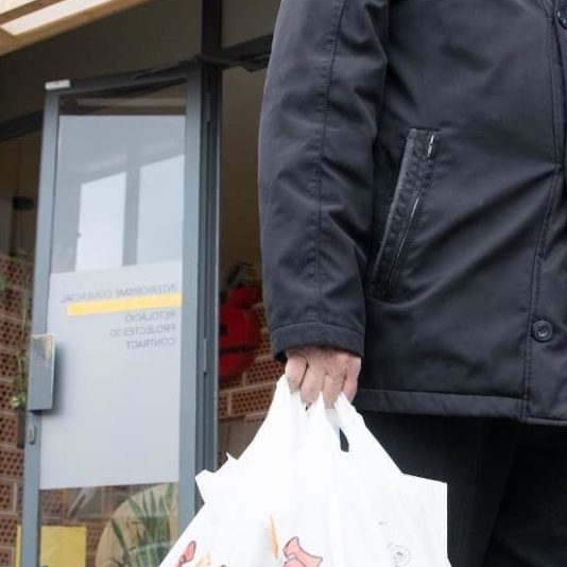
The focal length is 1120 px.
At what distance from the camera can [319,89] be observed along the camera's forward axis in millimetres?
1586

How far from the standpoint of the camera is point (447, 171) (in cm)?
157

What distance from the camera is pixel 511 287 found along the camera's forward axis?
155 centimetres

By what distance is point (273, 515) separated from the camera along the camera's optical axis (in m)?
1.40

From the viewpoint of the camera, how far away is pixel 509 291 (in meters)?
1.55

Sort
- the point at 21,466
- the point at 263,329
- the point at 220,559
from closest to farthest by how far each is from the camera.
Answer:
the point at 220,559, the point at 21,466, the point at 263,329

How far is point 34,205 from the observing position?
5.77 metres

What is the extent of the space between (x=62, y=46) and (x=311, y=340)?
4725 millimetres

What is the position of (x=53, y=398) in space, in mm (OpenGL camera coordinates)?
(-968, -489, -4801)

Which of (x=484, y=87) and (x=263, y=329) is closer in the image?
(x=484, y=87)

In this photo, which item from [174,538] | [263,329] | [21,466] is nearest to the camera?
[174,538]

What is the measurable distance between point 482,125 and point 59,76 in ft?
14.9

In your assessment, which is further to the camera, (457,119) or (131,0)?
(131,0)

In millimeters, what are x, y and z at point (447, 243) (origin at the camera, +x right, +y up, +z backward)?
(228, 55, -1549)

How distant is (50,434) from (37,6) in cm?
175

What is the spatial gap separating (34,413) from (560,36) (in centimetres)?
360

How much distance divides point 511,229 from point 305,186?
0.30 m

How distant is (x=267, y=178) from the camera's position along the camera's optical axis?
1.60 m

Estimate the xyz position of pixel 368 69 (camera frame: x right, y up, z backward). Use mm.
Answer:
(122, 303, -1599)

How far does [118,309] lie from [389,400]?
3448mm

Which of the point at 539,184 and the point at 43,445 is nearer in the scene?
the point at 539,184

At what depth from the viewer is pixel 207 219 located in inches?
190

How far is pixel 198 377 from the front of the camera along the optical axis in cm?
460
